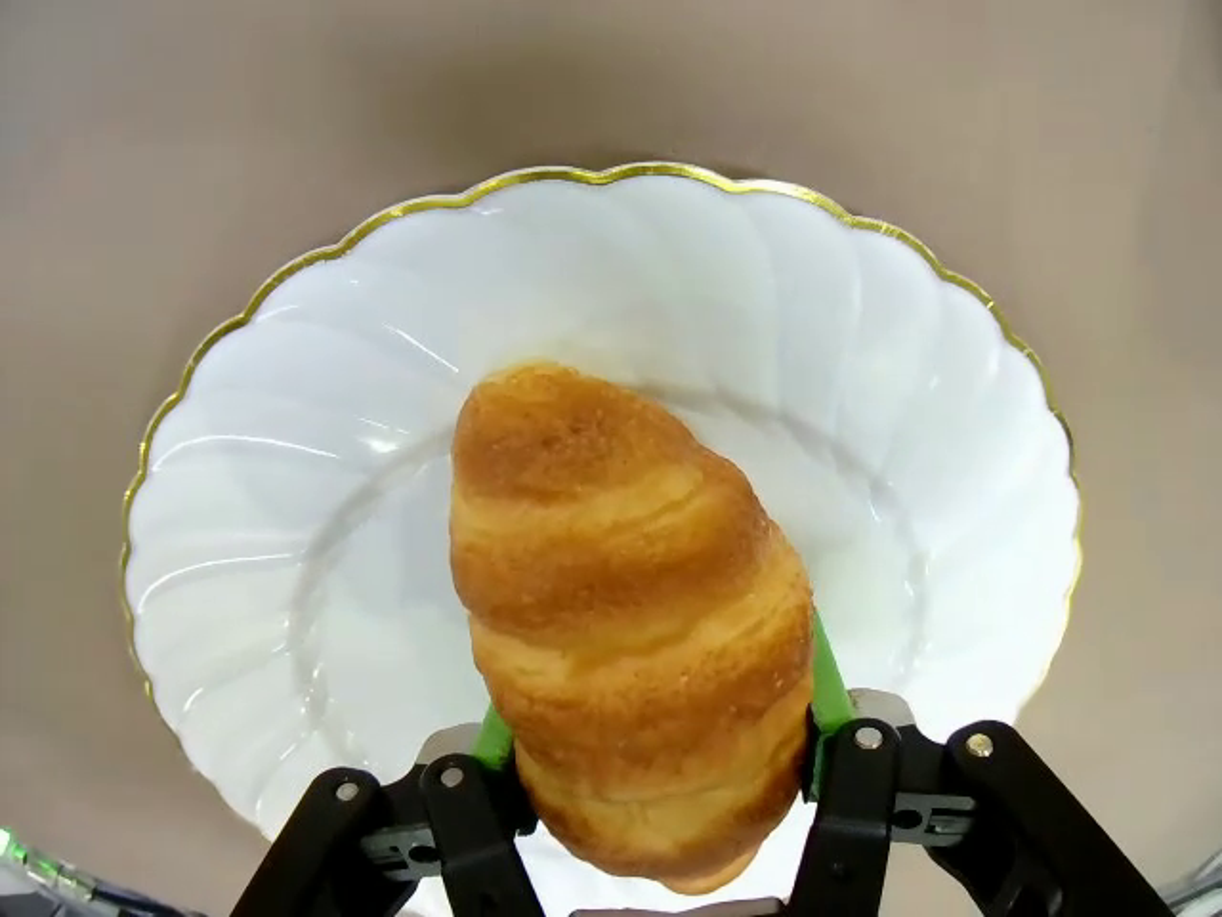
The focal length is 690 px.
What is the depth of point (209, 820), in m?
0.186
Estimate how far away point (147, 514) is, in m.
0.115
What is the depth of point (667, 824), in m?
0.105
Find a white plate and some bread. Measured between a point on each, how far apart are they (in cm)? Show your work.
White plate: pixel (346, 440), depth ≈ 11.5 cm
Bread: pixel (631, 619), depth ≈ 9.8 cm
Offset across the image ≈ 5.6 cm
Depth offset = 11.5 − 9.8 = 1.7 cm
Distance = √(offset across the image² + depth offset²) = √(5.6² + 1.7²) = 5.9 cm
